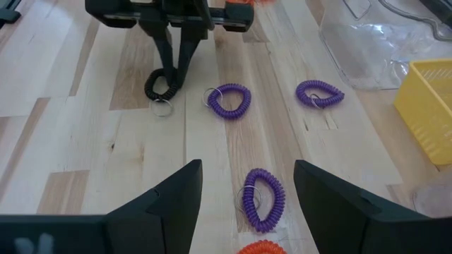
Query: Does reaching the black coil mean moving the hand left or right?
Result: left
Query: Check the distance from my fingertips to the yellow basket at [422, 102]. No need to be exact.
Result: 235 millimetres
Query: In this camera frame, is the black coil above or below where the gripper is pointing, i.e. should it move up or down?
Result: up
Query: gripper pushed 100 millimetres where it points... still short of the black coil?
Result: yes
